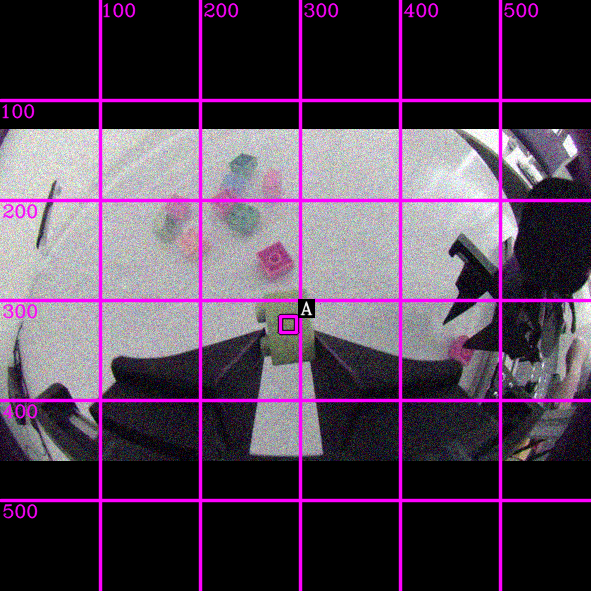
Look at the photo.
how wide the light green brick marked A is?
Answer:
0.8in
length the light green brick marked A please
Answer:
1.3in
